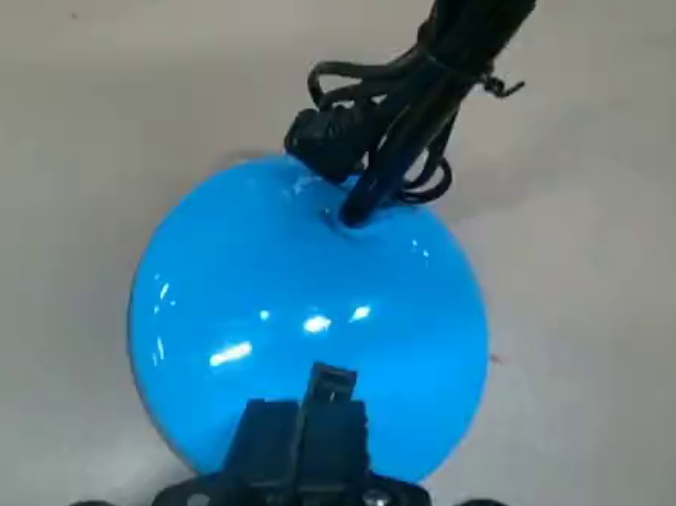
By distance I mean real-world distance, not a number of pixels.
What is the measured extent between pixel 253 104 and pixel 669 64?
277 mm

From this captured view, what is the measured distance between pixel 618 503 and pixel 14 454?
0.228 m

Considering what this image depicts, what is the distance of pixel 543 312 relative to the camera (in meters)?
0.268

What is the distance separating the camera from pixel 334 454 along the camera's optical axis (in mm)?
122

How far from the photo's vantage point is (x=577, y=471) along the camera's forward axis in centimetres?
24.2

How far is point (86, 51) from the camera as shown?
0.822 ft

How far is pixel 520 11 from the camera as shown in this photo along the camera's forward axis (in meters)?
0.136

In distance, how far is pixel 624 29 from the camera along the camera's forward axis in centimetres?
37.2

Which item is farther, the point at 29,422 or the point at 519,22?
the point at 29,422

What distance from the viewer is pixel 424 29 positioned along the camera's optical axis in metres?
0.151

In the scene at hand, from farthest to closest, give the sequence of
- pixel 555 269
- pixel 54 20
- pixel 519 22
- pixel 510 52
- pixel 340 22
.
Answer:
pixel 510 52
pixel 340 22
pixel 555 269
pixel 54 20
pixel 519 22

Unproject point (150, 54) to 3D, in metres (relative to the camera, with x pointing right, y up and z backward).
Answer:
(-0.082, 0.088, -0.259)

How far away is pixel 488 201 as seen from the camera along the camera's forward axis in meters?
0.285

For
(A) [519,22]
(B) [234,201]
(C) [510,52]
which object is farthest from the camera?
(C) [510,52]

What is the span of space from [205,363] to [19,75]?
0.461 ft

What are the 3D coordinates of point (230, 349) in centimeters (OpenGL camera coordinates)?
(-3.9, -3.5, -21.4)

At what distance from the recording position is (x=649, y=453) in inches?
10.06

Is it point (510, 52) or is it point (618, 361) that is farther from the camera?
point (510, 52)

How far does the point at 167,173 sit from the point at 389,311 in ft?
0.346

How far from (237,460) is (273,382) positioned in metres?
0.094

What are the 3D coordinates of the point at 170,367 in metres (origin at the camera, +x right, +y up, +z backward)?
(-0.058, -0.040, -0.205)

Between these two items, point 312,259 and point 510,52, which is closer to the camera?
point 312,259

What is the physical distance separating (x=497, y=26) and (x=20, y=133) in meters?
0.184
